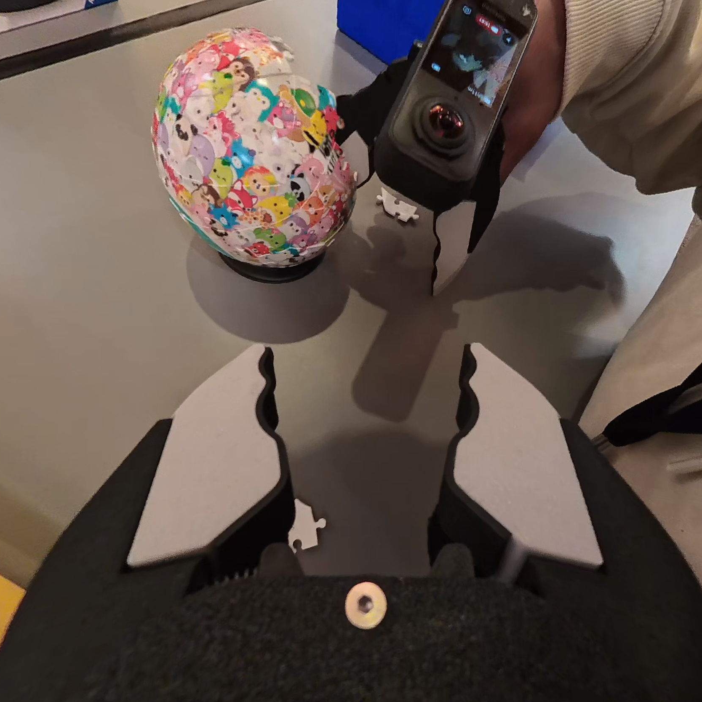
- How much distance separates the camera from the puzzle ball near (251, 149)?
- 179 millimeters
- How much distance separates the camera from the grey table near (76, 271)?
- 261 millimeters
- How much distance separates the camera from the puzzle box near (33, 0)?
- 342 millimeters
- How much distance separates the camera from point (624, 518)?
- 60 millimeters
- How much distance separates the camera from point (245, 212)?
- 194 millimeters
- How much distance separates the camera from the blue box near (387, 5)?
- 389 millimeters
